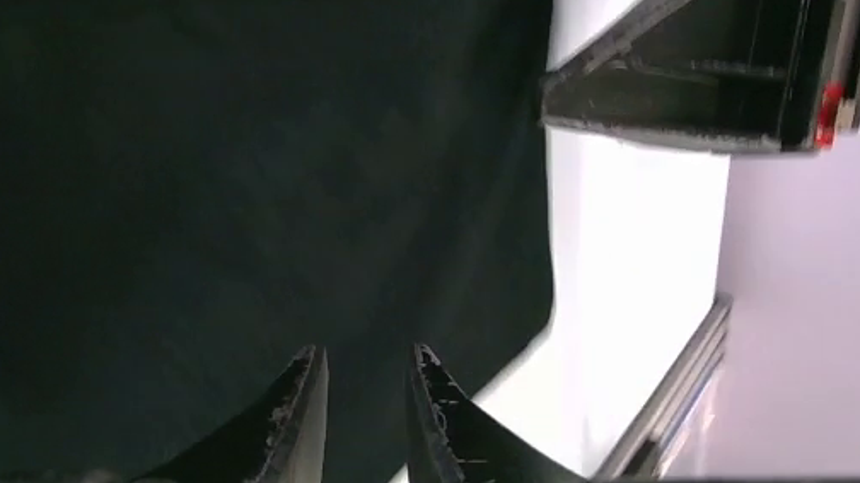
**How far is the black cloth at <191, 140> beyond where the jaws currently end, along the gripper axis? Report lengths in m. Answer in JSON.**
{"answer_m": 0.048}

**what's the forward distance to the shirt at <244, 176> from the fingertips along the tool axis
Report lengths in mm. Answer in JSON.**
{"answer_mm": 52}

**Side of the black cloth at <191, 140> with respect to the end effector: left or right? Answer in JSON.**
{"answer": "left"}

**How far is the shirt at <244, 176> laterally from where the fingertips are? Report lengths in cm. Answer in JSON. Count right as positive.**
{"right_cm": -3.0}

